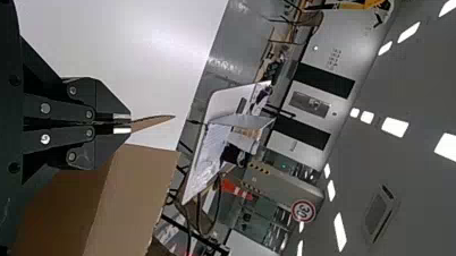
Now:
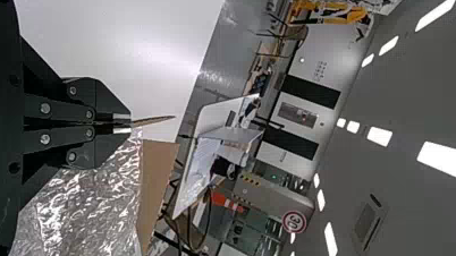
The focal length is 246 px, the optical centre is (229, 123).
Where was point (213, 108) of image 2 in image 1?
[224, 94]
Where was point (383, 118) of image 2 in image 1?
[400, 109]
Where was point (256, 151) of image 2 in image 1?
[267, 140]
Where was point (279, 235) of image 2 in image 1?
[288, 223]
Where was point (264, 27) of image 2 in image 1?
[278, 13]
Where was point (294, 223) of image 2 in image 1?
[303, 212]
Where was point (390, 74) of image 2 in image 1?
[409, 62]
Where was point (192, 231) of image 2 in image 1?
[201, 217]
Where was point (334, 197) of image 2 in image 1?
[345, 188]
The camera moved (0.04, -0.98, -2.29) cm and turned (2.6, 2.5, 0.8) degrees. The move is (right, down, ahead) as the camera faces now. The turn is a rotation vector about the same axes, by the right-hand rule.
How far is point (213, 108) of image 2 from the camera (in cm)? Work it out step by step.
Same point in image 1: (224, 94)
Lens distortion: small
With the camera's turn undone = (224, 94) rotated by (-2.6, -2.5, -0.8) degrees = (213, 105)
Shift in y = 105 − 108 = -3 px, too small to triangulate
Depth by eye ≈ 117.7 cm
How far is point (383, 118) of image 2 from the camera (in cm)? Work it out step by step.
Same point in image 1: (400, 109)
Lens distortion: small
With the camera's turn undone = (400, 109) rotated by (-2.6, -2.5, -0.8) degrees = (384, 118)
Shift in x = 384 − 383 = 1 px, too small to triangulate
Depth by eye ≈ 490.0 cm
